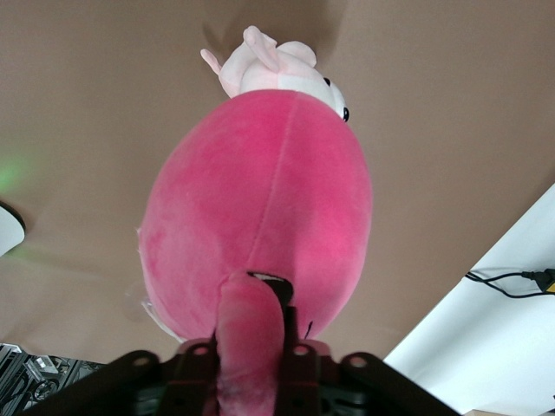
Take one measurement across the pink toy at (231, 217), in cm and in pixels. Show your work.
True size ~ 12.4 cm
Edge pixels: (152, 188), (361, 265)
Size in the image = sqrt((361 - 152)**2 + (265 - 188)**2) = 223 px
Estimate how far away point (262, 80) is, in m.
0.315
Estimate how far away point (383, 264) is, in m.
0.697
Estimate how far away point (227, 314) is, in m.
0.125
